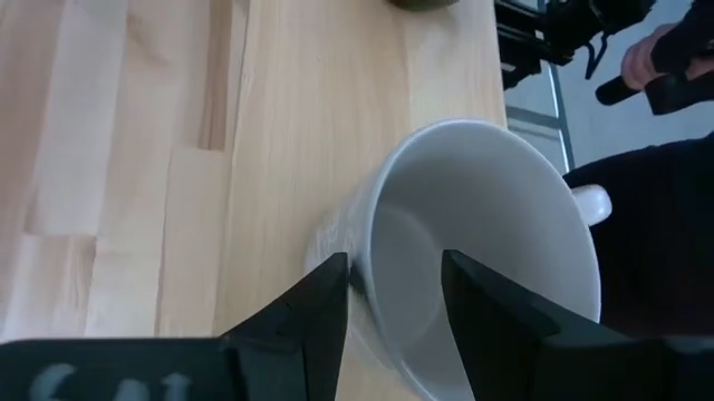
[request] Does point (561, 16) appear closer to the camera than point (35, 100) in this picture? Yes or no?
[reply] no
[request] What's the z-distance of point (428, 241) from the camera?
[reply] 181mm
[request] Is the distance from the camera to point (160, 99) greater than the distance to point (96, 324)? Yes or no?
[reply] yes
